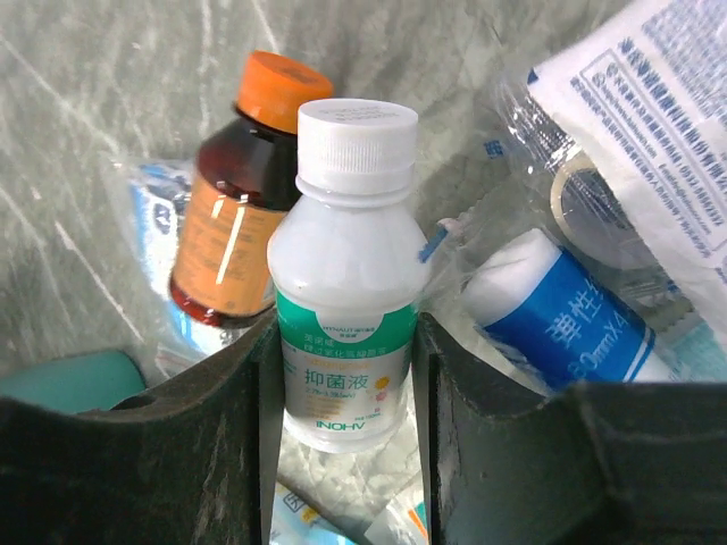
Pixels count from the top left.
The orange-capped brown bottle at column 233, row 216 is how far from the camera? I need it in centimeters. Somewhere near 15.0 cm.
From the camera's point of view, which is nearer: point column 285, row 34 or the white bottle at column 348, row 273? The white bottle at column 348, row 273 is nearer.
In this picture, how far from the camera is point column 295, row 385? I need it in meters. Estimated at 0.128 m.
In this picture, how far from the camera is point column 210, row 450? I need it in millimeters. Looks like 75 mm.
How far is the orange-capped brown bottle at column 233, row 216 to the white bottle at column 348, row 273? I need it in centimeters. 6.2 cm or so.
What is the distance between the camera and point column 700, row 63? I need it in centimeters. The depth is 8.8 cm.
